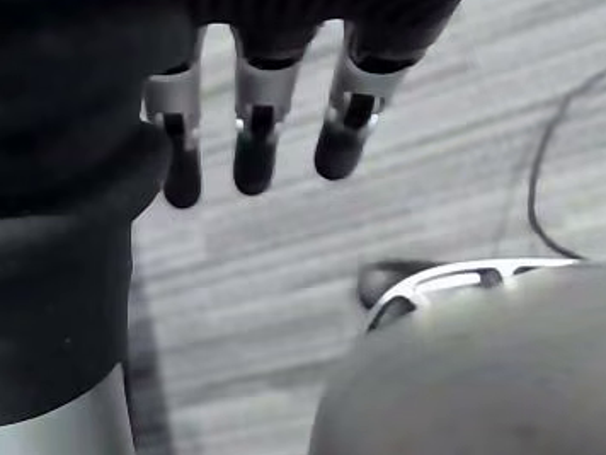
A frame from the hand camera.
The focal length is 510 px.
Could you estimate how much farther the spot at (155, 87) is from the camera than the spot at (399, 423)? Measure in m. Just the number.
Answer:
0.042
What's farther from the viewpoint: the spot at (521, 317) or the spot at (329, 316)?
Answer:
spot at (329, 316)
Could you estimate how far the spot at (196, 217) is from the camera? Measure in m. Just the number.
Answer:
0.649
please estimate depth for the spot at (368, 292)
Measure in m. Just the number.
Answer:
0.595
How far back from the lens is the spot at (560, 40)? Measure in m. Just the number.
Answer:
0.605
